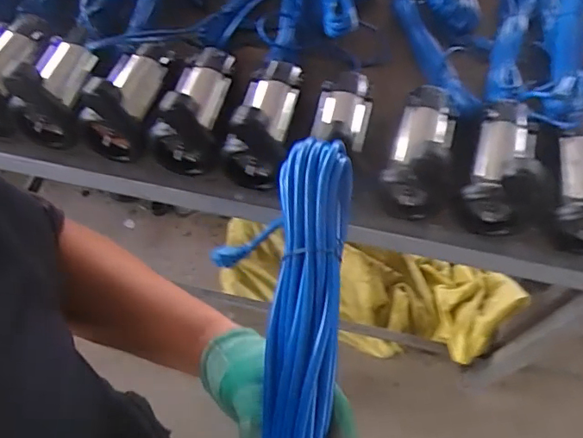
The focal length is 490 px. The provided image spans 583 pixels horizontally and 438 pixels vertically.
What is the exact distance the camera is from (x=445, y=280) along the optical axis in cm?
150.3

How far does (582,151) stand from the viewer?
2.749ft

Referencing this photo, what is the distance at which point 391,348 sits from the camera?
1427mm

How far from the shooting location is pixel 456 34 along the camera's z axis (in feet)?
3.51

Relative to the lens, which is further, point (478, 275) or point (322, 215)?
point (478, 275)

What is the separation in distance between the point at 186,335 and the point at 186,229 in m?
1.31

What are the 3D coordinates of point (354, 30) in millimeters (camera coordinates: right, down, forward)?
(129, -383, 986)

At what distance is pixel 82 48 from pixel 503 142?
0.77m

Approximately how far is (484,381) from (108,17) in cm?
133.6

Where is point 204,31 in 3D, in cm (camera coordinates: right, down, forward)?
(-17.1, -37.0, 95.8)

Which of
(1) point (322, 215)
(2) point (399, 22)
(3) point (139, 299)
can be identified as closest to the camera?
(1) point (322, 215)

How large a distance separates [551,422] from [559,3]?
40.93 inches

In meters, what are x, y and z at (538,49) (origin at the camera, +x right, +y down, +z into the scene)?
(0.521, -0.357, 1.024)

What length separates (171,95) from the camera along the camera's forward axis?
738mm

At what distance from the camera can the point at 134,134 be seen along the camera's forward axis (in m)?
0.81

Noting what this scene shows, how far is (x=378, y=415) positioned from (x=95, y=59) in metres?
1.19

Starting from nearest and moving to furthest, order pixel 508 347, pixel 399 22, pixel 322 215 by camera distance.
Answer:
pixel 322 215
pixel 399 22
pixel 508 347

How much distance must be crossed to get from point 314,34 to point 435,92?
0.29 metres

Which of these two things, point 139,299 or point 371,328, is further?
point 371,328

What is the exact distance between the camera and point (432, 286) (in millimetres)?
1458

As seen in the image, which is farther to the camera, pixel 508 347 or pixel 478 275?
pixel 478 275

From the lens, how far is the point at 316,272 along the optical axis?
347mm

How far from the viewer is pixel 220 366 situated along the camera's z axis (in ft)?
1.25
